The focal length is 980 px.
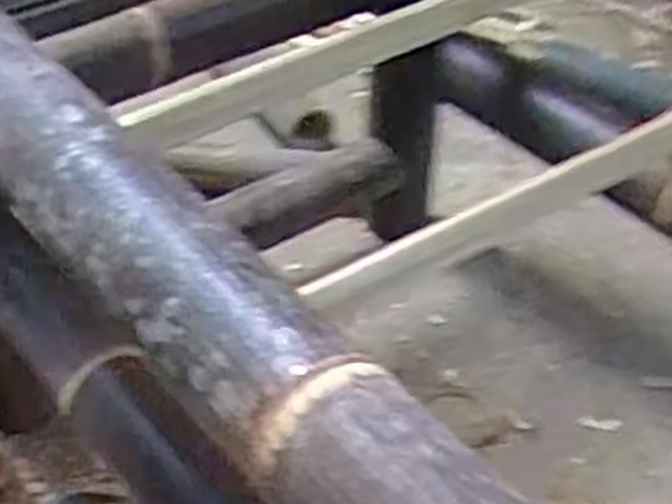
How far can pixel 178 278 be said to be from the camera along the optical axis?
0.40 meters

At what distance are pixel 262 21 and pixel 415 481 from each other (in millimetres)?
519

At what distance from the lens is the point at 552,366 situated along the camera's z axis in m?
0.96

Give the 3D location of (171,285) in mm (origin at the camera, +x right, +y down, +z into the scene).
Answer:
(-67, 14, 394)

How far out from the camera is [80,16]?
67.5 centimetres

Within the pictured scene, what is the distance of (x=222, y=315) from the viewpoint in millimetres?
380

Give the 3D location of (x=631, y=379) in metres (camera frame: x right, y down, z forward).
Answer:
(0.278, 0.123, 0.939)

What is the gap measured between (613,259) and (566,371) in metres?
0.17

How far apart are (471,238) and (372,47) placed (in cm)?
19.0

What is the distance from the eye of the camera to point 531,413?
2.929 ft

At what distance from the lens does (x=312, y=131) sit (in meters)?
1.14

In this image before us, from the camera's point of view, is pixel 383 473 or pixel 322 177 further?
pixel 322 177

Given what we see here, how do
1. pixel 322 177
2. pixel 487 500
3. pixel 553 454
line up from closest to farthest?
pixel 487 500 < pixel 553 454 < pixel 322 177

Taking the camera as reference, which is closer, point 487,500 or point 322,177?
point 487,500

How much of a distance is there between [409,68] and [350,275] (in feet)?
1.81

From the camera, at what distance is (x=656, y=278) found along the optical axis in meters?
1.05

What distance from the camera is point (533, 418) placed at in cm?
89.2

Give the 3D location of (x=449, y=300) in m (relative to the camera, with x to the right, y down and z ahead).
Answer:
(0.111, 0.050, 0.983)

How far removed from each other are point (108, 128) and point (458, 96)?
598mm

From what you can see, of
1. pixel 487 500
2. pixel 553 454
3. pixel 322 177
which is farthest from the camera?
pixel 322 177

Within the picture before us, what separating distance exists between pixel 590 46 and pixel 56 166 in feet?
3.60

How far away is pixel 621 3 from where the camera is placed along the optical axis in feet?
4.40
